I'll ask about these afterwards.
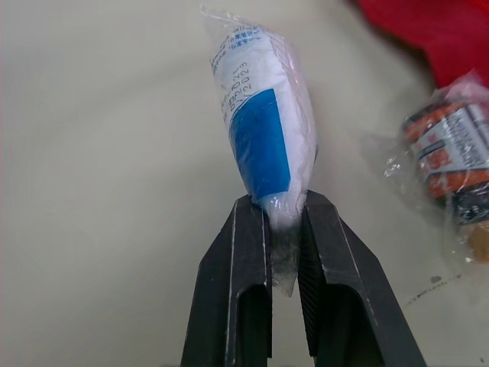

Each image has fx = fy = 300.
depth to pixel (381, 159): 129 mm
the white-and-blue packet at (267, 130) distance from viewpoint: 87 mm
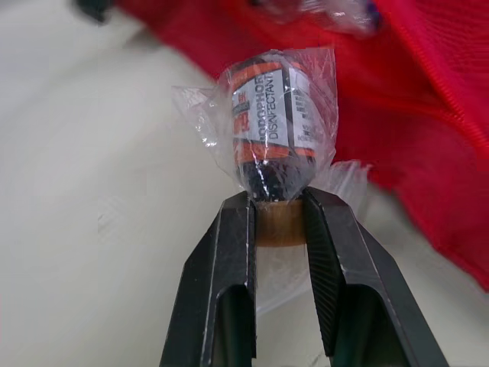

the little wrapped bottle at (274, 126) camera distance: 91 mm
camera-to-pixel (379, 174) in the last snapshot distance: 118 mm
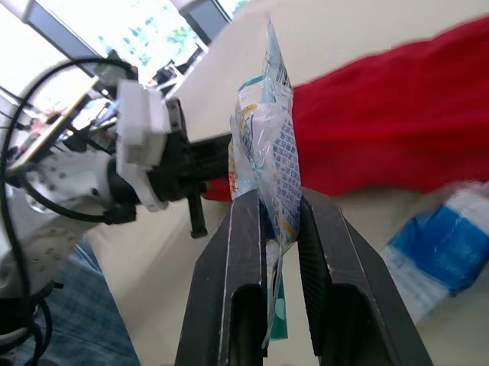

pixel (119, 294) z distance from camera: 344 mm
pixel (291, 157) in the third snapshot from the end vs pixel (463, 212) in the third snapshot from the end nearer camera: pixel (291, 157) in the third snapshot from the end
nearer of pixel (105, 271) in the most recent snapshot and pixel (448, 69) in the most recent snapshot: pixel (448, 69) in the most recent snapshot
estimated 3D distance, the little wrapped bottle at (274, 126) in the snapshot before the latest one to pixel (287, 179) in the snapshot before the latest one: 16 mm
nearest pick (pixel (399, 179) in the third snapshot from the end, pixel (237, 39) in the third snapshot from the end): pixel (237, 39) in the third snapshot from the end
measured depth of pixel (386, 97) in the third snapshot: 239 mm
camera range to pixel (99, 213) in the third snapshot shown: 248 mm
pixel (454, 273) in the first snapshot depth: 111 mm
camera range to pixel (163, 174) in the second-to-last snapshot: 127 mm
